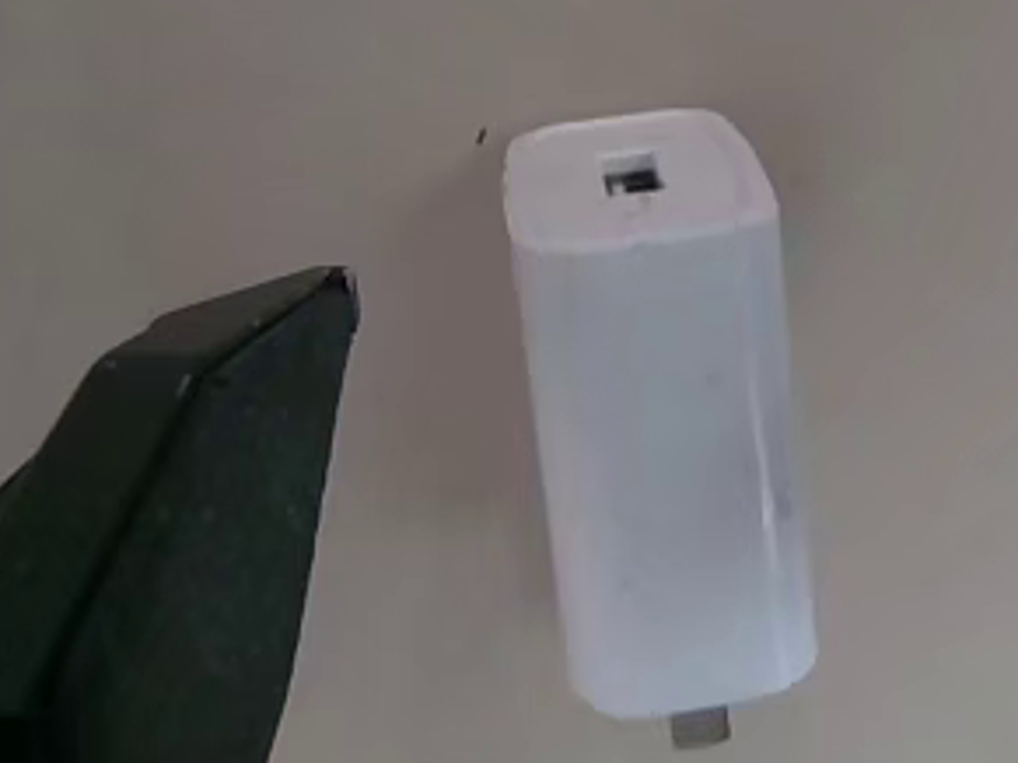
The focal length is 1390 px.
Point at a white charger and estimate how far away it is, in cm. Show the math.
Position in the image: (648, 414)
Endpoints: (629, 118), (708, 715)
Size in the image = sqrt((708 - 629)^2 + (715 - 118)^2) = 602 px
Physical size: about 5.5 cm
Distance from the camera = focal length * physical size / size in the image = 1390 * 5.5 / 602 = 12.7 cm
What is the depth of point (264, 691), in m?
0.08
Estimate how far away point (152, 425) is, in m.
0.07
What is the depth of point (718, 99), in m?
0.14
